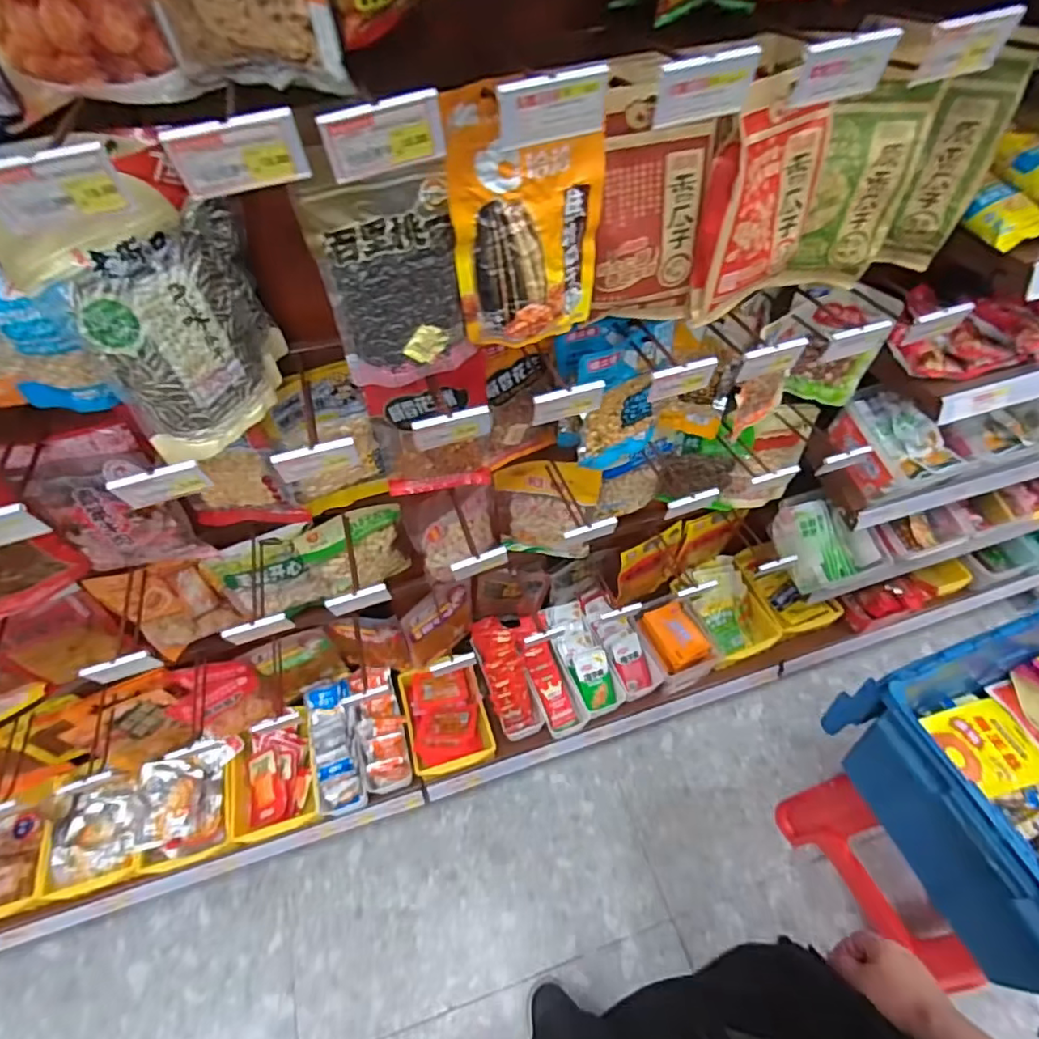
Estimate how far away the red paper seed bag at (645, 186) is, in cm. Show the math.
Edges: (659, 53), (640, 319)
True size ≈ 26.7 cm
Size in pixels = √((659 − 640)² + (319 − 53)²) = 267 px
Focal length ≈ 580 px
Depth = focal length × true size ÷ size in pixels = 580 × 26.7 ÷ 267 = 58.0 cm
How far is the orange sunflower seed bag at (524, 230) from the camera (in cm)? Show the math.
Edges: (492, 80), (512, 346)
True size ≈ 25.0 cm
Size in pixels = √((512 − 492)² + (346 − 80)²) = 267 px
Depth = focal length × true size ÷ size in pixels = 580 × 25.0 ÷ 267 = 54.3 cm
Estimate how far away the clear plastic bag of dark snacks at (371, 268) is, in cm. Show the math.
Edges: (321, 147), (363, 387)
True size ≈ 22.8 cm
Size in pixels = √((363 − 321)² + (387 − 147)²) = 244 px
Depth = focal length × true size ÷ size in pixels = 580 × 22.8 ÷ 244 = 54.2 cm
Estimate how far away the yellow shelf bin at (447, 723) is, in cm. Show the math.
Edges: (428, 669), (452, 774)
True size ≈ 23.9 cm
Size in pixels = √((452 − 428)² + (774 − 669)²) = 108 px
Depth = focal length × true size ÷ size in pixels = 580 × 23.9 ÷ 108 = 128.4 cm
